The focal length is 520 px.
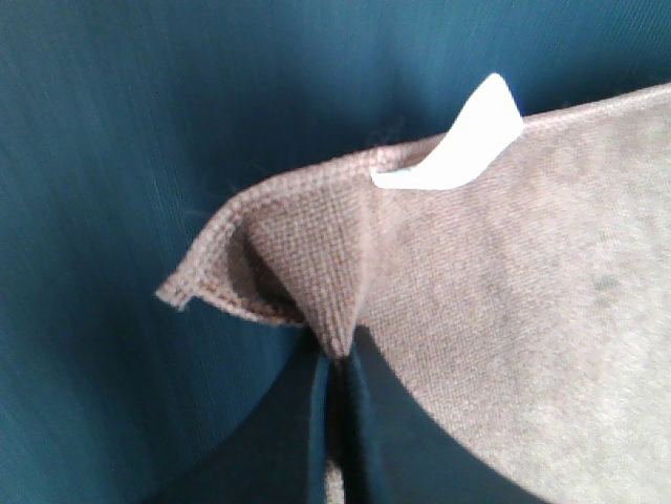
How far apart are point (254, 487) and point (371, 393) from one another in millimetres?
30

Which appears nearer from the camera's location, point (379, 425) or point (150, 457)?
point (379, 425)

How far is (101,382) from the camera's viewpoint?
16.0cm

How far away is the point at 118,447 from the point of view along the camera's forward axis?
16.2 cm

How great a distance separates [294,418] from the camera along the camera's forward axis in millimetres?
79

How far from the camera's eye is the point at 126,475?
0.163 meters

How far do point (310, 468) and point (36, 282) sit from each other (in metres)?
0.123

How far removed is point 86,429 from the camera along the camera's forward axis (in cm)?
15.9

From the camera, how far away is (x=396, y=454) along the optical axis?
70 mm

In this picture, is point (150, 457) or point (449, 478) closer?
point (449, 478)

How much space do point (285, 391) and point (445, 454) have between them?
0.096 ft

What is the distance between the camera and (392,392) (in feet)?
0.287

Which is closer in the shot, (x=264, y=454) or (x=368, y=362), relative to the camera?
(x=264, y=454)

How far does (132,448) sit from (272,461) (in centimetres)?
11.7

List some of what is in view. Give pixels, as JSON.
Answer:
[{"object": "tag", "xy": [461, 146]}, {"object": "towel", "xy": [503, 314]}]

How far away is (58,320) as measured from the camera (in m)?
0.156

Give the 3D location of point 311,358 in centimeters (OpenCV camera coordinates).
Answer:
(-0.4, 2.5, 9.9)

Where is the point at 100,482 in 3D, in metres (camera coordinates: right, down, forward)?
(-0.072, 0.078, 0.161)
